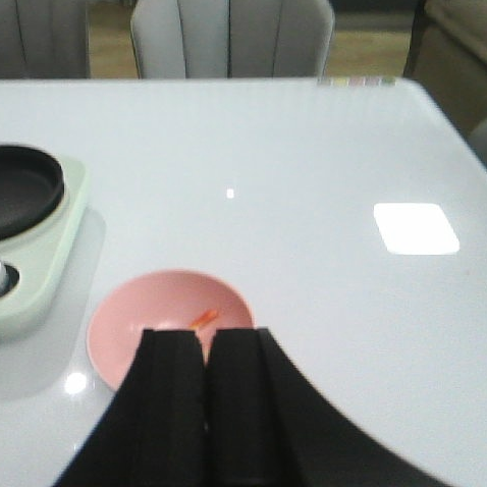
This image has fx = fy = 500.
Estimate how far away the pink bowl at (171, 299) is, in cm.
41.6
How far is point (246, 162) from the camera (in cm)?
68.5
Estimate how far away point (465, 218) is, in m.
0.59
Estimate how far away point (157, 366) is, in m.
0.10
